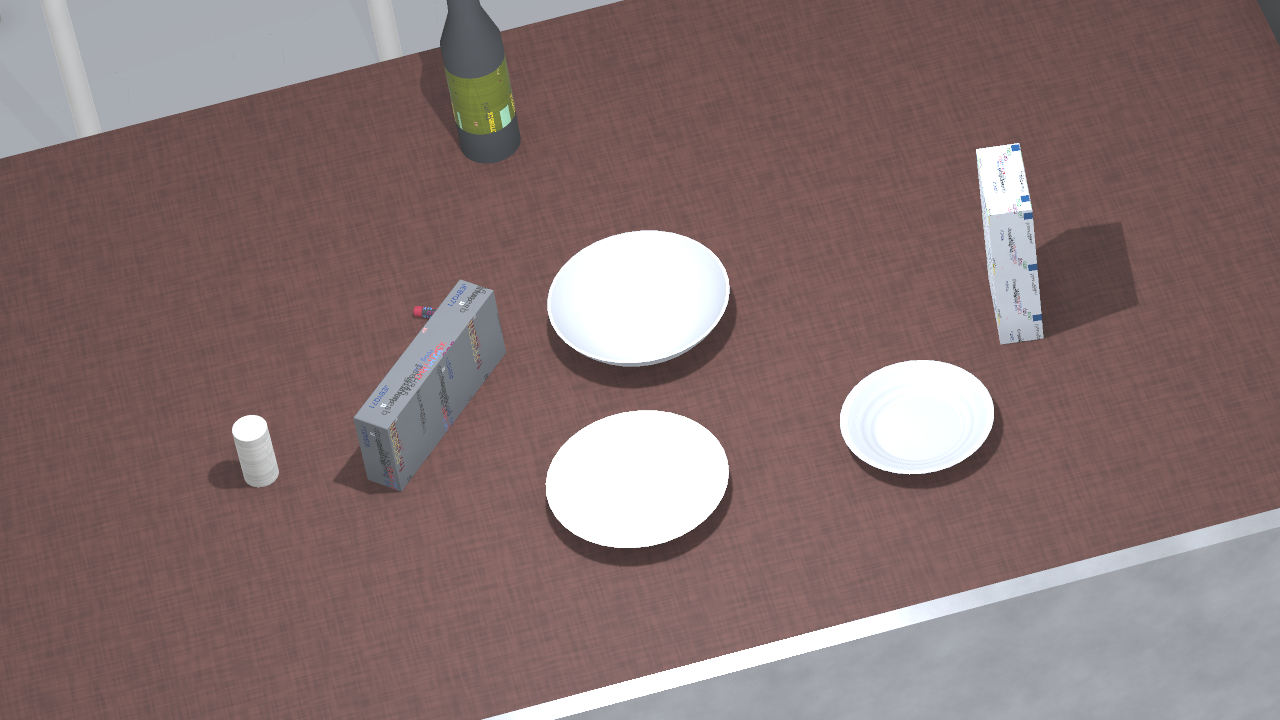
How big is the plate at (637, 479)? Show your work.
Real size ≈ 16.6 cm
Endpoints: (547, 479), (727, 479)
Size in pixels = 727 - 547 = 180 px
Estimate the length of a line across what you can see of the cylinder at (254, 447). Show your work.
Real size ≈ 7.1 cm
Endpoints: (246, 416), (264, 486)
Size in pixels = √((264 - 246)² + (486 - 416)²) = 72 px
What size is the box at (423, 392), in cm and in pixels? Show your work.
Real size ≈ 20.4 cm
Endpoints: (366, 469), (494, 299)
Size in pixels = √((494 - 366)² + (469 - 299)²) = 213 px
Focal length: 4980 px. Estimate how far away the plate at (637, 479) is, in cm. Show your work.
Distance from the camera = focal length × real size / size in pixels = 4980 × 16.6 / 180 = 459.3 cm
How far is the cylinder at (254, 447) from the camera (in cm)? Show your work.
Distance from the camera = focal length × real size / size in pixels = 4980 × 7.1 / 72 = 491.1 cm
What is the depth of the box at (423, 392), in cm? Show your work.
Distance from the camera = focal length × real size / size in pixels = 4980 × 20.4 / 213 = 477.0 cm
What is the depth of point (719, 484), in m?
4.531
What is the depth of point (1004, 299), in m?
4.592
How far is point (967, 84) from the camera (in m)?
4.880
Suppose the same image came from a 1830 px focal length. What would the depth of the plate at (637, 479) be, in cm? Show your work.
Distance from the camera = focal length × real size / size in pixels = 1830 × 16.6 / 180 = 168.8 cm
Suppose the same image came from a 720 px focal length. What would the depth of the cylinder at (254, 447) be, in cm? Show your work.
Distance from the camera = focal length × real size / size in pixels = 720 × 7.1 / 72 = 71.0 cm
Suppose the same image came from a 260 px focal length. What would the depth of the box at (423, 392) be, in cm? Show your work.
Distance from the camera = focal length × real size / size in pixels = 260 × 20.4 / 213 = 24.9 cm
